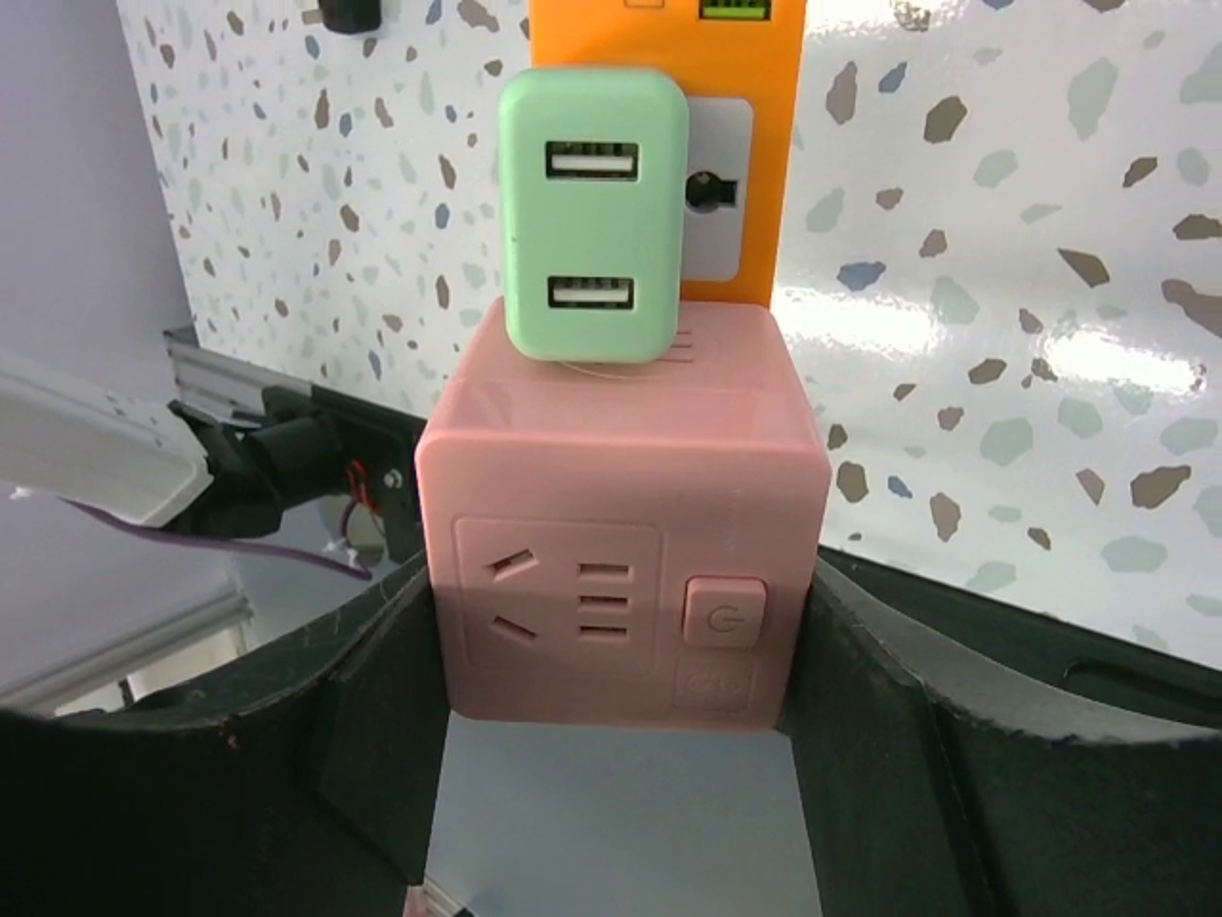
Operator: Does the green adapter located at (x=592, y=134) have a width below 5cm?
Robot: yes
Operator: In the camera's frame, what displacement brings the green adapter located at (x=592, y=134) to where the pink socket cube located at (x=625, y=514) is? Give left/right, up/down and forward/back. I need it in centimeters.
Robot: right by 0.4cm, down by 4.8cm, forward by 1.2cm
